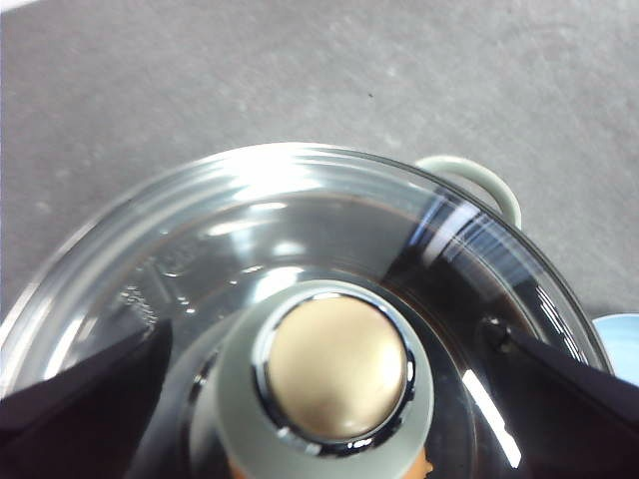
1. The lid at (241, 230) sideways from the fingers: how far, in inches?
1.7 in left.
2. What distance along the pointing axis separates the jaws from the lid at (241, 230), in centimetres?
About 9.9 cm.
